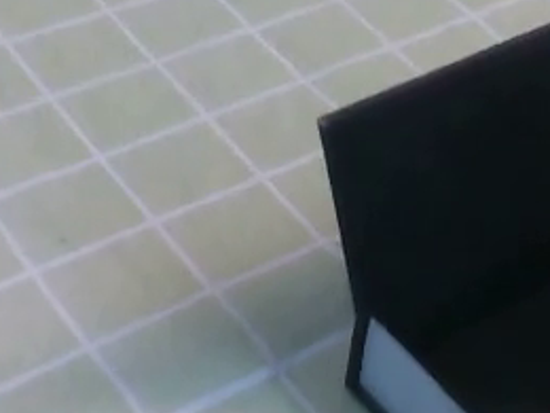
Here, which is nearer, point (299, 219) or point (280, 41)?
point (299, 219)

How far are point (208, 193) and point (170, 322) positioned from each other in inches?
2.48

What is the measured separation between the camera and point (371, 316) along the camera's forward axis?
1.304 feet

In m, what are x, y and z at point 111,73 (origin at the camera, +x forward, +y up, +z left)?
(0.526, 0.055, 0.067)

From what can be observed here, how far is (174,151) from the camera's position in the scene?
497 mm

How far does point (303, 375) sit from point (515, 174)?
0.10 metres

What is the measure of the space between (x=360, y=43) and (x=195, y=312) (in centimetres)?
16.8

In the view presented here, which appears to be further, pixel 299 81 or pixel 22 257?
pixel 299 81

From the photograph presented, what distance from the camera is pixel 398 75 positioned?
1.774 ft

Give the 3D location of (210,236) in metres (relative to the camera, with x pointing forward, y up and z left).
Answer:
(0.468, -0.011, 0.023)

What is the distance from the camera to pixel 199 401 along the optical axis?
0.42 metres

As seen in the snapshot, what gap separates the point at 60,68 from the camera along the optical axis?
0.53 metres

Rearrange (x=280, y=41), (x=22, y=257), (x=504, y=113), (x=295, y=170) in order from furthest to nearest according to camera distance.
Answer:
(x=280, y=41) → (x=295, y=170) → (x=22, y=257) → (x=504, y=113)

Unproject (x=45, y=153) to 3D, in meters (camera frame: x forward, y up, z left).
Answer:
(0.491, 0.020, 0.087)

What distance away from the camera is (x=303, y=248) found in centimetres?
46.6

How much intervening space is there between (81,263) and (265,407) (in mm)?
87

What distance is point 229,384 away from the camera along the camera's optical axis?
42.2 cm

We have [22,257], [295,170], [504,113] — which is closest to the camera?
[504,113]

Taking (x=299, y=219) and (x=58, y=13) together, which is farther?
(x=58, y=13)

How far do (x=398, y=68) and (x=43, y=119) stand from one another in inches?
5.90

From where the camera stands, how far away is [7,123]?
1.643 feet

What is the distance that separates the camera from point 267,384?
423 mm
